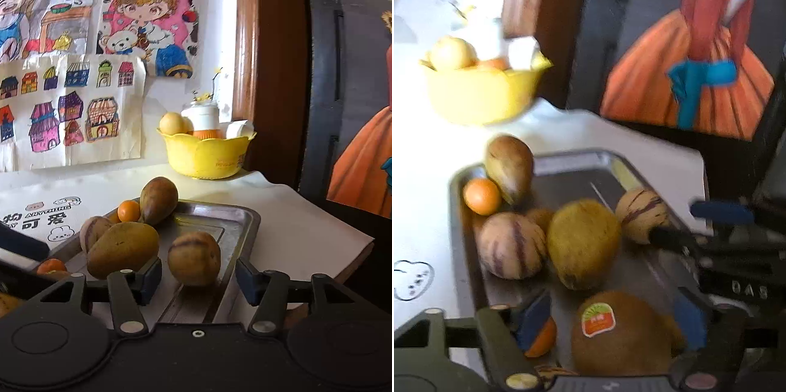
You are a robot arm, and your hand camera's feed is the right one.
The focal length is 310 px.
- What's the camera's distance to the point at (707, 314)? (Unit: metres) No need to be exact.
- 0.10 metres
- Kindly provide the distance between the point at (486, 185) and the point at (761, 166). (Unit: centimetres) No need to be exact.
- 119 centimetres
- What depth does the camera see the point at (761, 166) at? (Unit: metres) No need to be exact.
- 1.14 metres
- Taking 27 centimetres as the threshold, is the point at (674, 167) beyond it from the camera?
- yes
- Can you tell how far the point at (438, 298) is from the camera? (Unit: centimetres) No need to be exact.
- 19 centimetres
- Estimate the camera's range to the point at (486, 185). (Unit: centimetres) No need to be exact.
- 27 centimetres
